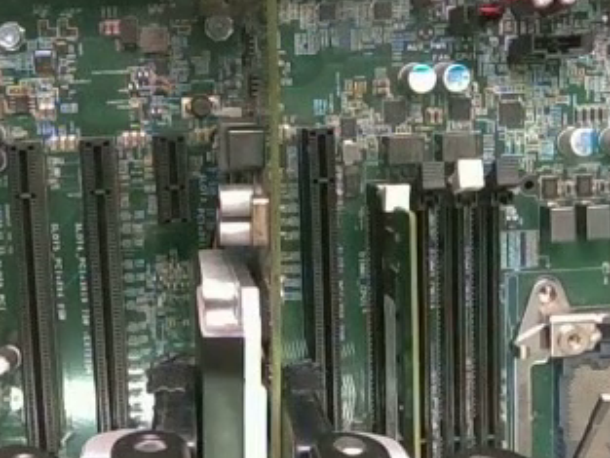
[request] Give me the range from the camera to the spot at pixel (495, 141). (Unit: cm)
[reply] It's roughly 23.1 cm from the lens.
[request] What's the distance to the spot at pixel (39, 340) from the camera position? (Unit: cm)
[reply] 21.7 cm.
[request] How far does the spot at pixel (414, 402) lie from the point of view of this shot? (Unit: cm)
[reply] I'd estimate 23.0 cm.
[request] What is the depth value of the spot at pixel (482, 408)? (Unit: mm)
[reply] Its depth is about 242 mm.
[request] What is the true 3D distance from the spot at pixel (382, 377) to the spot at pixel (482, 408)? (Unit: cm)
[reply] Straight line: 3.1 cm.
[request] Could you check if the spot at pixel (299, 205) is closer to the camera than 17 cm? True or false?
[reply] false
